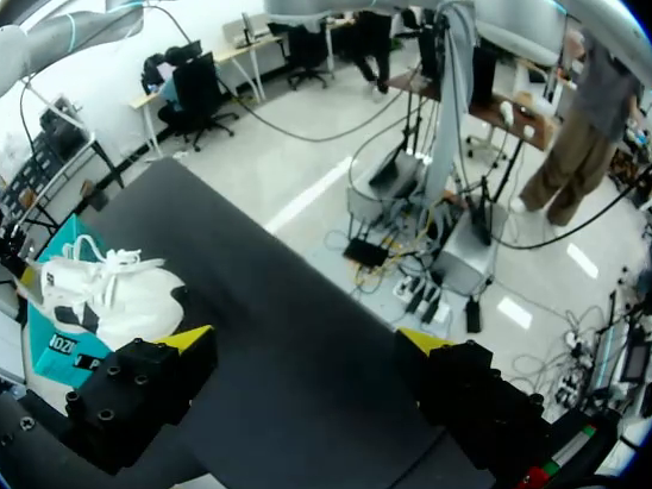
- depth at the spot at pixel (324, 76) (m): 2.98
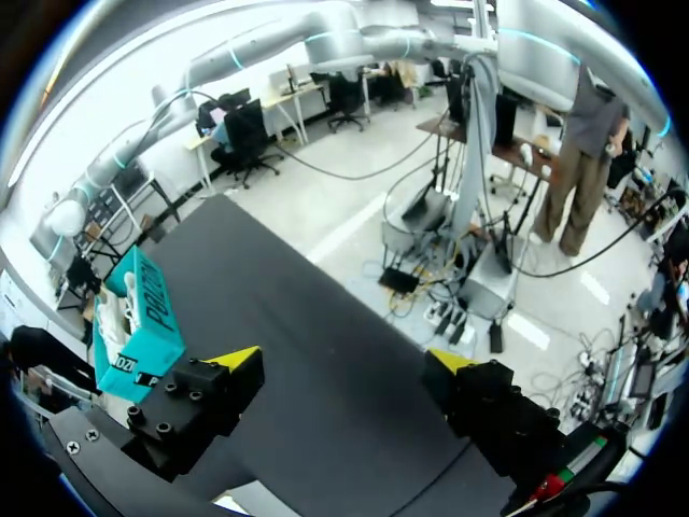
- depth at the spot at pixel (389, 203) (m): 1.79
